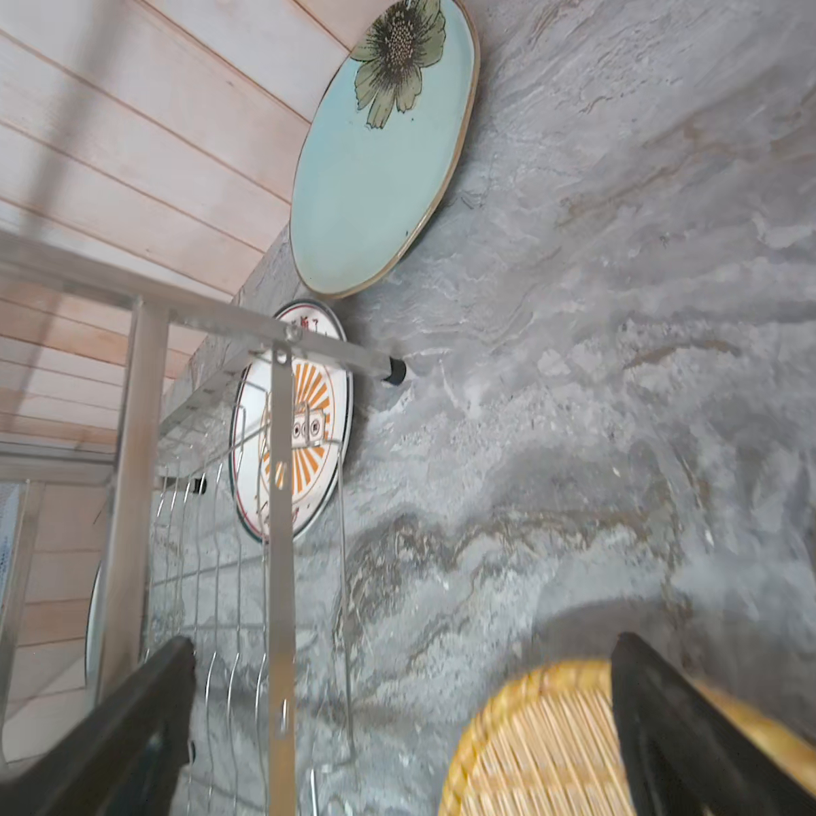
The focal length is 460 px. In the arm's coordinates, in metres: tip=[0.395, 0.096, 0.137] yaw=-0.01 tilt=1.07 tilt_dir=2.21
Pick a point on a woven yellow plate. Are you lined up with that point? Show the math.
Woven yellow plate: at (543, 749)
Going straight down, the gripper lands at: (395, 661)
Error right in the picture ≈ -0.033 m (measured in the arm's xy plane; from this camera angle, the point appears right of the landing spot)
Error up in the picture ≈ -0.046 m
Picture right, in the arm's axes = (cos(yaw), sin(yaw)) = (cos(-0.01), sin(-0.01)) = (1.000, -0.010)
Picture up, in the arm's axes = (-sin(yaw), cos(yaw)) = (0.010, 1.000)
Move = error right × picture right + error up × picture up = -0.033 × (1.000, -0.010) + (-0.046) × (0.010, 1.000) = (-0.033, -0.046) m
New position = tip + move = (0.395, 0.096) + (-0.033, -0.046) = (0.362, 0.050) m
Distance to move = √((-0.033)² + (-0.046)²) = 0.057 m
Lined up (within 0.02 m)? 0.057 ≥ 0.02, so no
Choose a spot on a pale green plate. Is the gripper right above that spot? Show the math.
Pale green plate: at (373, 162)
Going straight down, the gripper lands at: (395, 661)
Error right in the picture ≈ -0.141 m
Error up in the picture ≈ 0.287 m
Picture right, in the arm's axes = (cos(yaw), sin(yaw)) = (cos(-0.01), sin(-0.01)) = (1.000, -0.010)
Picture up, in the arm's axes = (-sin(yaw), cos(yaw)) = (0.010, 1.000)
Move = error right × picture right + error up × picture up = -0.141 × (1.000, -0.010) + 0.287 × (0.010, 1.000) = (-0.138, 0.288) m
New position = tip + move = (0.395, 0.096) + (-0.138, 0.288) = (0.257, 0.384) m
Distance to move = √((-0.138)² + 0.288²) = 0.319 m
Lined up (within 0.02 m)? 0.319 ≥ 0.02, so no
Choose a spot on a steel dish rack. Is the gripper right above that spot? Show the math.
Steel dish rack: at (134, 423)
Going straight down, the gripper lands at: (395, 661)
Error right in the picture ≈ -0.116 m
Error up in the picture ≈ 0.065 m
Picture right, in the arm's axes = (cos(yaw), sin(yaw)) = (cos(-0.01), sin(-0.01)) = (1.000, -0.010)
Picture up, in the arm's axes = (-sin(yaw), cos(yaw)) = (0.010, 1.000)
Move = error right × picture right + error up × picture up = -0.116 × (1.000, -0.010) + 0.065 × (0.010, 1.000) = (-0.115, 0.066) m
New position = tip + move = (0.395, 0.096) + (-0.115, 0.066) = (0.280, 0.162) m
Distance to move = √((-0.115)² + 0.066²) = 0.133 m
Lined up (within 0.02 m)? 0.133 ≥ 0.02, so no
